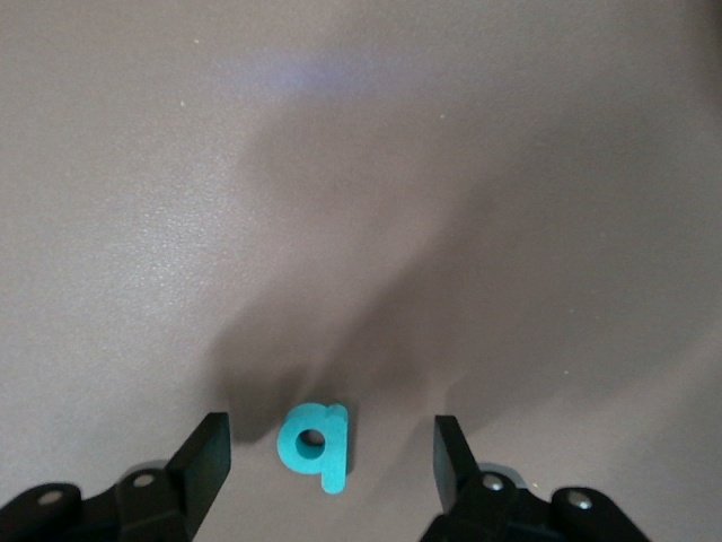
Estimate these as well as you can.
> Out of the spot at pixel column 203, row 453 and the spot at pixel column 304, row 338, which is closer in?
Out of the spot at pixel column 203, row 453 and the spot at pixel column 304, row 338, closest to the camera is the spot at pixel column 203, row 453.
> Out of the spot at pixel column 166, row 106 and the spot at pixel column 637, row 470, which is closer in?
Out of the spot at pixel column 166, row 106 and the spot at pixel column 637, row 470, closest to the camera is the spot at pixel column 166, row 106.
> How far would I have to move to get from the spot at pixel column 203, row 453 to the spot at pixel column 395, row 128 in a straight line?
The estimated distance from the spot at pixel column 395, row 128 to the spot at pixel column 203, row 453 is 11.5 cm.
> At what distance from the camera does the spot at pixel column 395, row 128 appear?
Measured from the camera, the spot at pixel column 395, row 128 is 13.7 cm away.
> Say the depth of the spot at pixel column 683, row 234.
Looking through the camera, the spot at pixel column 683, row 234 is about 14.7 cm away.
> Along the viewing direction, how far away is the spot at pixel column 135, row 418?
Relative to the camera, the spot at pixel column 135, row 418 sits at a depth of 15.7 cm.
